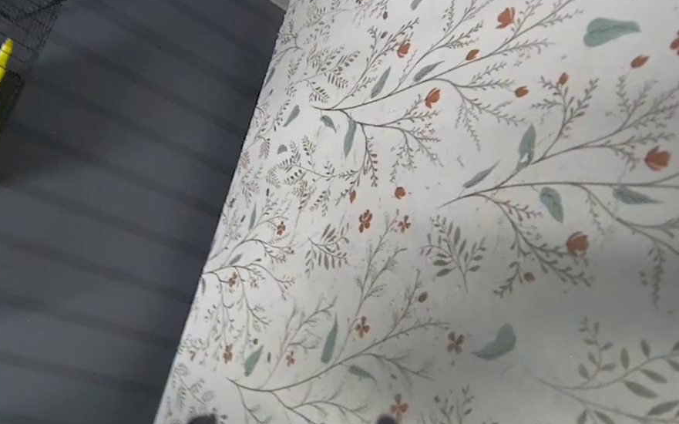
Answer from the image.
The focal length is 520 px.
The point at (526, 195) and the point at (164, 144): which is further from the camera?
The point at (164, 144) sits farther back.
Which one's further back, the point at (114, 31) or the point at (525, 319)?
Farther: the point at (114, 31)
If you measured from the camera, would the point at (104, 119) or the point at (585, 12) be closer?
Looks like the point at (585, 12).
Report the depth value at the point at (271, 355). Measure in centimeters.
Close to 46.6cm.
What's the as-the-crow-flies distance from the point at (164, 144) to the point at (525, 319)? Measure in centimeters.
Roughly 51.6cm in a straight line.
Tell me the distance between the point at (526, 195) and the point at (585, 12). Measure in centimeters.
My estimate is 11.2cm.
